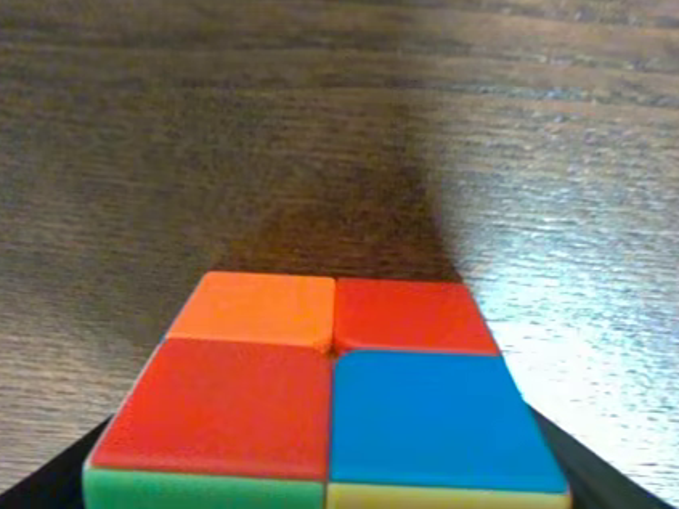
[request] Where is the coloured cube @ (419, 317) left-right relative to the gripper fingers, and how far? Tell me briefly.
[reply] From here, 1.4 centimeters to the right.
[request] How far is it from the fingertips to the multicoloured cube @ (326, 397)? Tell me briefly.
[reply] My estimate: 3.2 centimeters.
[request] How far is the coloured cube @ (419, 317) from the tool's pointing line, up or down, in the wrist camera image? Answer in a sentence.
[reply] Offset is 2.2 centimeters up.
